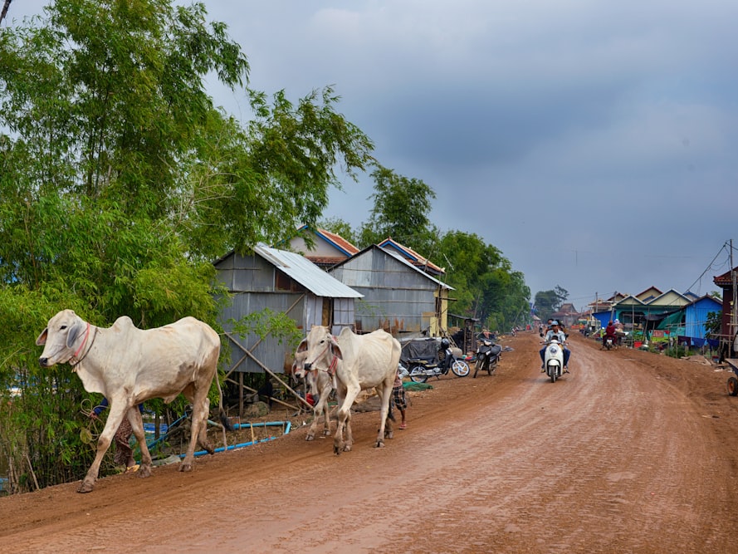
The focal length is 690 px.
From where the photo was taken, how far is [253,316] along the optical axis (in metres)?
17.5

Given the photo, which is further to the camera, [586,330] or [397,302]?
[586,330]

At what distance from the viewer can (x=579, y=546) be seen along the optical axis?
558 cm

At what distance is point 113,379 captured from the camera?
8087mm

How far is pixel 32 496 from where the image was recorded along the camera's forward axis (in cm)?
747

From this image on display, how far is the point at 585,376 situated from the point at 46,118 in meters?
16.6

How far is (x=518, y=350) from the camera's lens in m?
38.6

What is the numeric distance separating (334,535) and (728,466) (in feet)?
19.4

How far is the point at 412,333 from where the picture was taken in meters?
34.2

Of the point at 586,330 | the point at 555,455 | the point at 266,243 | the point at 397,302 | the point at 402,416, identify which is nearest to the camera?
the point at 555,455

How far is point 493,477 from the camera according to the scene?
8.13 m

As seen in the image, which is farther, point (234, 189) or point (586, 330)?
point (586, 330)

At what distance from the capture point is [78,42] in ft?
42.0

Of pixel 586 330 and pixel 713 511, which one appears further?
pixel 586 330

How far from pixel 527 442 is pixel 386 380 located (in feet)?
7.82

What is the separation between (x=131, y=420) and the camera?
8642 mm

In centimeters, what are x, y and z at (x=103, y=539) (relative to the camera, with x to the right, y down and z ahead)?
(-215, 212, 557)

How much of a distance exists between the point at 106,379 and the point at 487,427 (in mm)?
6577

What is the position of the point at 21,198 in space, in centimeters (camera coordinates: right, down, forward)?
(-575, -129, 1140)

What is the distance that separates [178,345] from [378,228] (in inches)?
1877

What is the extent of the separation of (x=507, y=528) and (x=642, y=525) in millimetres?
1246

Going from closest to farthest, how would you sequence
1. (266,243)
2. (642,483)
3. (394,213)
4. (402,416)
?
(642,483) < (402,416) < (266,243) < (394,213)

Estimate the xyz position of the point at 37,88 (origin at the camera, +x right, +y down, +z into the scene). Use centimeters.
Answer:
(-592, -337, 1232)
